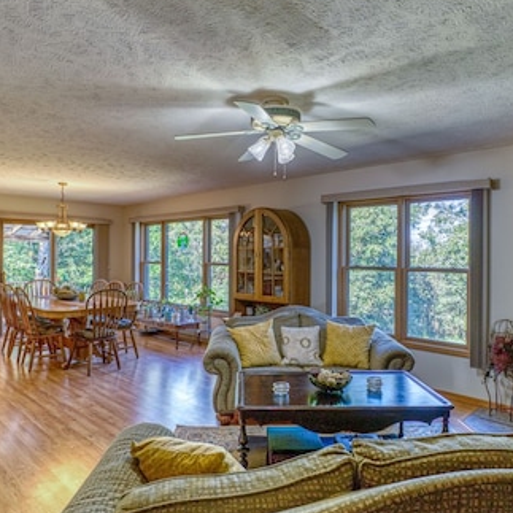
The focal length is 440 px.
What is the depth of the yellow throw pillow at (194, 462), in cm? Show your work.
Edges: (133, 463), (231, 453)
Physical span ≈ 31.5 cm
Span in pixels = sqrt((231 - 133)^2 + (463 - 453)^2) = 99 px
Depth = focal length * physical span / span in pixels = 440 * 31.5 / 99 = 140.0 cm
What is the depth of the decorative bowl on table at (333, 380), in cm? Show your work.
Edges: (309, 378), (351, 378)
Physical span ≈ 27.6 cm
Span in pixels = 351 - 309 = 42 px
Depth = focal length * physical span / span in pixels = 440 * 27.6 / 42 = 289.1 cm
